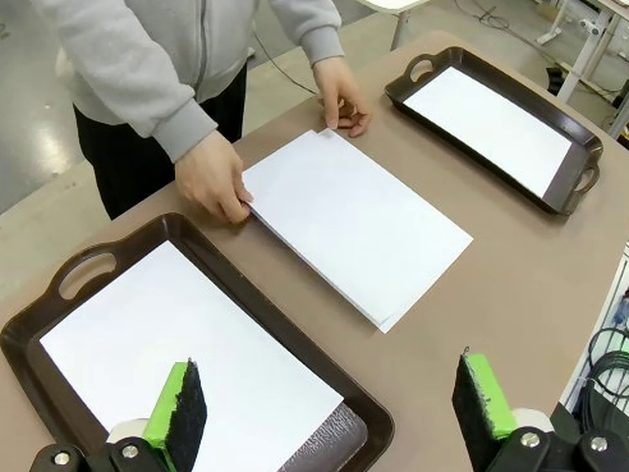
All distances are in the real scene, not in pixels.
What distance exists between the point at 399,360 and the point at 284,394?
14.4 cm

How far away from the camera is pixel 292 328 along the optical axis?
1.681ft

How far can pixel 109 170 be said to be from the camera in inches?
31.29

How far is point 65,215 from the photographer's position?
162.2 cm

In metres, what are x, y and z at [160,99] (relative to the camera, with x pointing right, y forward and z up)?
(-0.181, 0.507, 0.160)

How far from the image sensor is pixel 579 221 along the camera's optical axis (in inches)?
27.62

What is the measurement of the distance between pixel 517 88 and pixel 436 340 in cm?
60.0

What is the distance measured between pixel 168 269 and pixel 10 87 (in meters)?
2.268

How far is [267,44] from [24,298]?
7.500 ft

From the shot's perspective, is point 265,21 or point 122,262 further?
point 265,21

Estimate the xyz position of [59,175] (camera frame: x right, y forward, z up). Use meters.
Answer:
(-1.072, 1.730, 0.248)

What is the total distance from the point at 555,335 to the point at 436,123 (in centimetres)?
41.5

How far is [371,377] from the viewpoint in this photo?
51.5 centimetres

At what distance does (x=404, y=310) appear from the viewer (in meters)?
0.571

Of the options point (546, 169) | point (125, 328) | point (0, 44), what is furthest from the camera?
point (0, 44)

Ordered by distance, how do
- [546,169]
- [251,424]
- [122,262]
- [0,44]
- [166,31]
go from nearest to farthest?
1. [251,424]
2. [122,262]
3. [166,31]
4. [546,169]
5. [0,44]

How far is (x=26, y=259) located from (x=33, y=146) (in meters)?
0.631

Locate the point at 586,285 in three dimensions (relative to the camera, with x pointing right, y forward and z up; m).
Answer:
(0.419, 0.626, -0.079)

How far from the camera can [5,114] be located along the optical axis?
193.1 cm

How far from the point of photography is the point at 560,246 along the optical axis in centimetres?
66.4

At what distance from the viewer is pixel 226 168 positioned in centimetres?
55.9

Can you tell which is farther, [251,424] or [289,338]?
[289,338]

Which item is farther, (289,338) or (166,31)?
(166,31)
